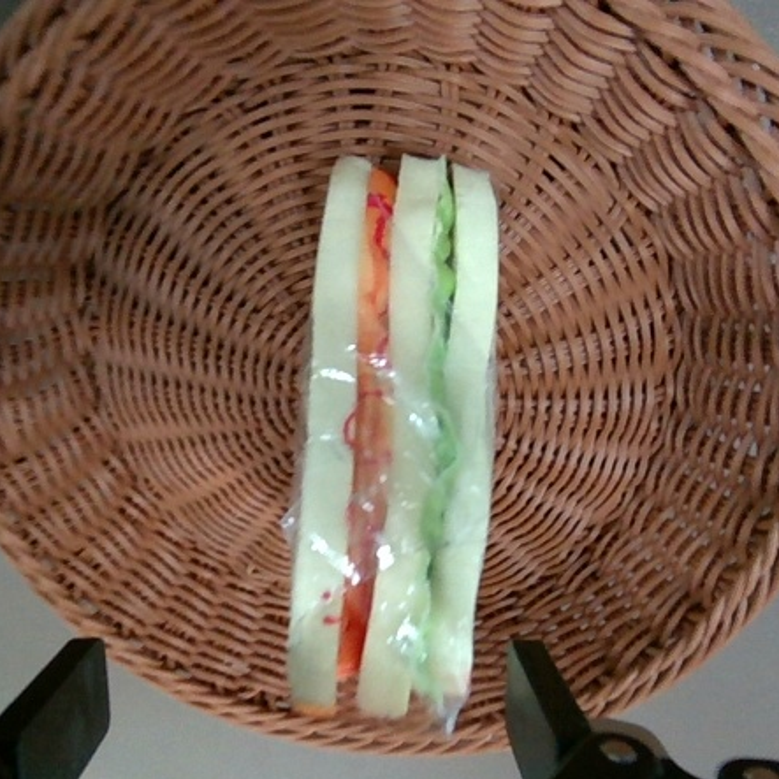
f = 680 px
Q: how far from the plastic-wrapped sandwich are the gripper tips right now
Report lengths in meters. Roughly is fine.
A: 0.06 m
Q: To get my fingers lined up with the round reddish-brown wicker basket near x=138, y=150, which way and how far do I move sideways, in meters? Roughly is fine.
A: 0.06 m to the left
Q: what depth is the round reddish-brown wicker basket at
Report lengths in meters. Roughly is fine.
A: 0.22 m
